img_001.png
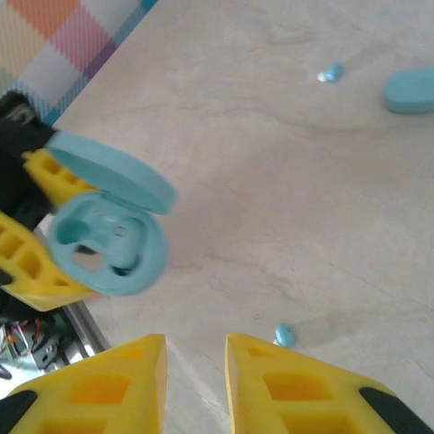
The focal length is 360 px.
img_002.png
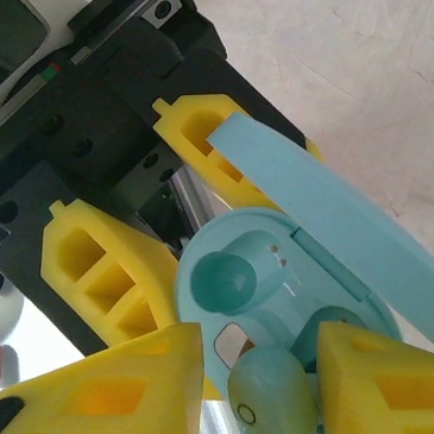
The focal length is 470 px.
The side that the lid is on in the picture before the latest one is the left.
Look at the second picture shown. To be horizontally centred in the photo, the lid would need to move left.
